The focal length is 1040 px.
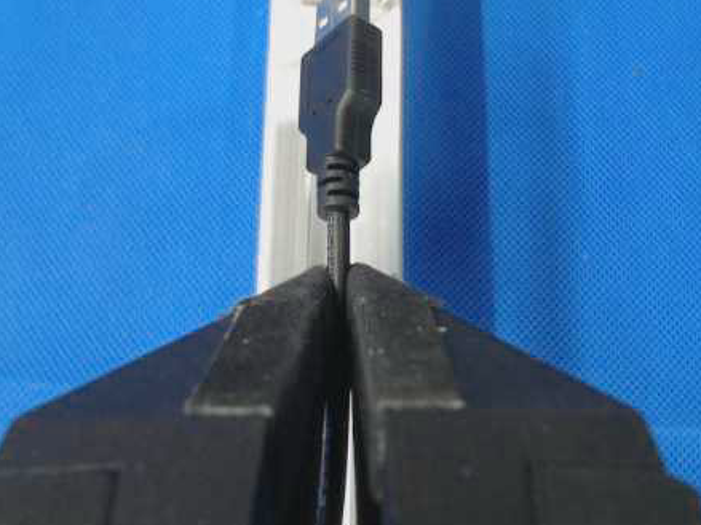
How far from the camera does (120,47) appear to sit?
256 millimetres

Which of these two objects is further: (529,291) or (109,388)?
(529,291)

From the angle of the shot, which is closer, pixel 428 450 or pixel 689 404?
pixel 428 450

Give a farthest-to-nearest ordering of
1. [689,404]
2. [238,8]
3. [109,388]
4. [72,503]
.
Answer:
[238,8], [689,404], [109,388], [72,503]

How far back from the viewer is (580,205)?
244 millimetres

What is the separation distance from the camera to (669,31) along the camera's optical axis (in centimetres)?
26.1

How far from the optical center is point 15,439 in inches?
3.54

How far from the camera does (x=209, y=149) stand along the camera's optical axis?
248 millimetres

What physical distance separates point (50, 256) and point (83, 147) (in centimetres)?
2.8

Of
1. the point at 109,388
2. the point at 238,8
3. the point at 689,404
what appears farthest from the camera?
the point at 238,8

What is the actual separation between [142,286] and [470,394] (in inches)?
5.75

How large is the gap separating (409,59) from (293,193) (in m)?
0.057

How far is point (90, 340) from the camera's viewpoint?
231 millimetres

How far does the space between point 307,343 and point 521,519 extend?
1.80 inches

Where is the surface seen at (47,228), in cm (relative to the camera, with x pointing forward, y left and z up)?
(23.9, 7.0, 0.8)

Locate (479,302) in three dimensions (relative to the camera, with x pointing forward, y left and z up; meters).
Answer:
(0.235, -0.029, -0.009)

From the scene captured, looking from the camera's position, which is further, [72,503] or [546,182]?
[546,182]

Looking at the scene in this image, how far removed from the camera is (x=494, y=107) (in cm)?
25.2

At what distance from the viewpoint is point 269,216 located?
21.8 cm

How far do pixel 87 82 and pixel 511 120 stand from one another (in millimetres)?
104

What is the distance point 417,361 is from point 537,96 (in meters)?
0.160

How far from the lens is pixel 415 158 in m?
0.247

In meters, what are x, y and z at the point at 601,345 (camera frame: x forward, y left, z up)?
(0.232, -0.056, -0.019)
